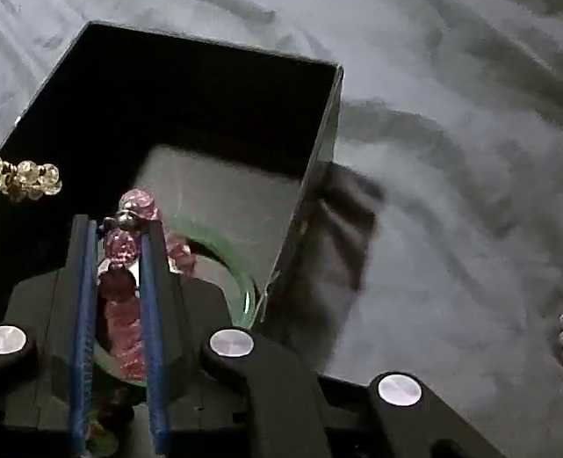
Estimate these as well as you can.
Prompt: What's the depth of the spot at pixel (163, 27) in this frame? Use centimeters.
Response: 28 cm

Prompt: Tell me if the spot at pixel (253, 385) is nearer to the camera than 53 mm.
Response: no

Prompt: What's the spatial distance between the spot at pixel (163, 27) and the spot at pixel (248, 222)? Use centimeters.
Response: 12 cm

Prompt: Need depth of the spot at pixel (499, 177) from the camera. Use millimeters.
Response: 242 mm

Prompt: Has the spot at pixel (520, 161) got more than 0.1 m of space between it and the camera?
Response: yes

